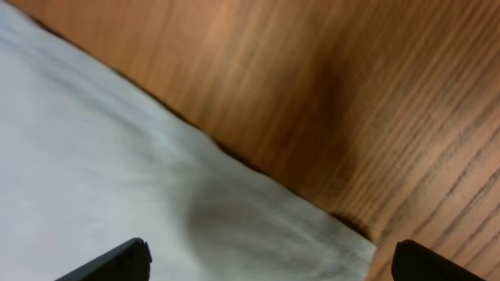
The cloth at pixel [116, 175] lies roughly 9.1 cm from the fingertips.
